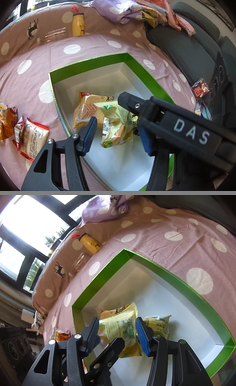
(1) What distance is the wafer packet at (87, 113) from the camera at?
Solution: The photo places the wafer packet at (87, 113) at a depth of 6.1 inches.
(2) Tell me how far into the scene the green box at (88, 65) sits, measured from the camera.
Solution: The depth of the green box at (88, 65) is 7.3 inches.
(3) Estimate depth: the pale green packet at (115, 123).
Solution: The pale green packet at (115, 123) has a depth from the camera of 4.9 inches.
